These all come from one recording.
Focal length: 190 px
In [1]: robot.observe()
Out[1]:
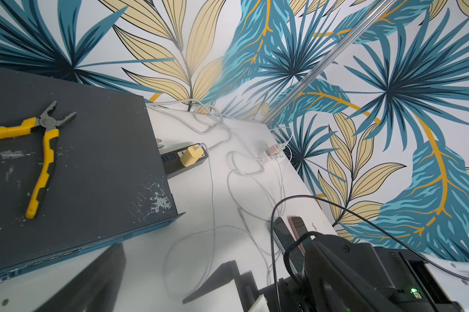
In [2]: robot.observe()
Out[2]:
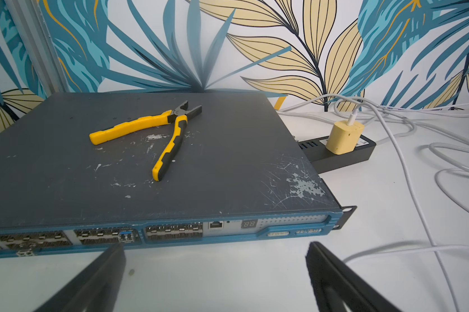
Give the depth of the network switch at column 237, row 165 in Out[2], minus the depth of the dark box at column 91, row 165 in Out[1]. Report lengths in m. -0.063 m
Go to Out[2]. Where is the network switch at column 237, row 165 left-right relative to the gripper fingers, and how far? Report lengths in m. Right 0.029 m
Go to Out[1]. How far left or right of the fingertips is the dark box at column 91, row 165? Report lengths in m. Left 0.202 m
